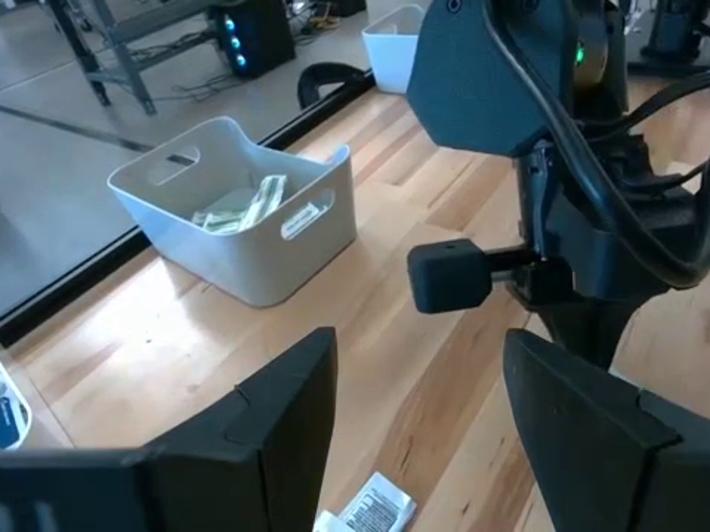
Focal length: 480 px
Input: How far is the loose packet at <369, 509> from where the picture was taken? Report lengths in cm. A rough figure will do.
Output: 25
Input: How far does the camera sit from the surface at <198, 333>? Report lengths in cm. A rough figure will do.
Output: 39
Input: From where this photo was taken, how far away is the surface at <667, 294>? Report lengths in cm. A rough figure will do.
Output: 32
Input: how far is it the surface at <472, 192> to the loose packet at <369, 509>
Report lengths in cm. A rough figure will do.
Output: 31
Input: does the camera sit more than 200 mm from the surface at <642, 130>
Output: Yes.
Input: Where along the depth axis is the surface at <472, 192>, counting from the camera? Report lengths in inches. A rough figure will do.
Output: 18
